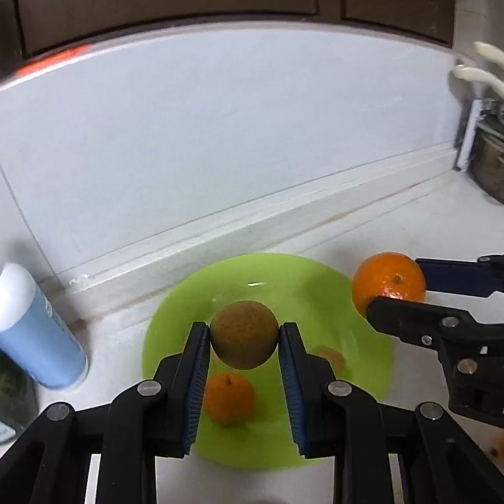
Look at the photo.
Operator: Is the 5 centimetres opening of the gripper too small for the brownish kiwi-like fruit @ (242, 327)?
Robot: no
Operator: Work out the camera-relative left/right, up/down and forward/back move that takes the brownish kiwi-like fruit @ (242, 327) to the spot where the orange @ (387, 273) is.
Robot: right: 7.1 centimetres, up: 1.8 centimetres, forward: 2.7 centimetres
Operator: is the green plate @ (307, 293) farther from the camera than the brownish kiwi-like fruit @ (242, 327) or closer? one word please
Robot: farther
